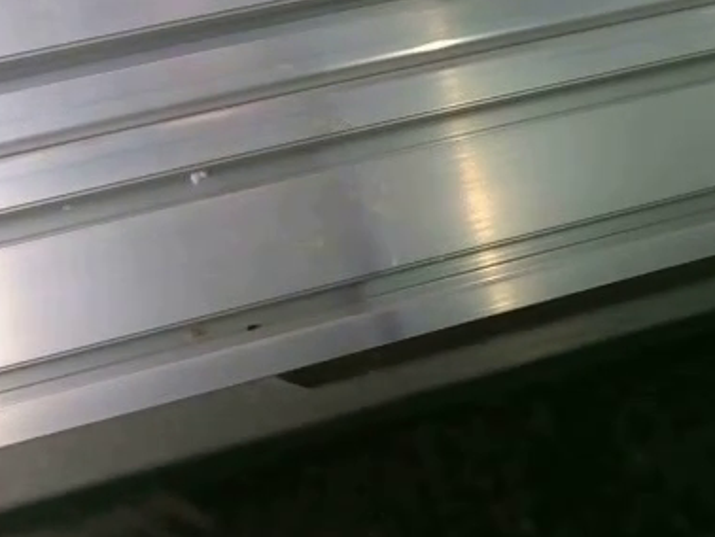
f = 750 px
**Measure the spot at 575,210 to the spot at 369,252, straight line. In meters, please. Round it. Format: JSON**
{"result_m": 0.07}

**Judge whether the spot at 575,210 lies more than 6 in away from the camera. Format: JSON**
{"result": true}

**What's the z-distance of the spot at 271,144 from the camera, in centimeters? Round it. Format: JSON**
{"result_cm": 21}

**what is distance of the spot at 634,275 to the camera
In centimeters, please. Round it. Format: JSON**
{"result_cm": 23}

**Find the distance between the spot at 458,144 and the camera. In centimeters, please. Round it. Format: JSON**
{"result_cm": 23}

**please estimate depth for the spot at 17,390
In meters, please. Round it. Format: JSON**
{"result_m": 0.20}

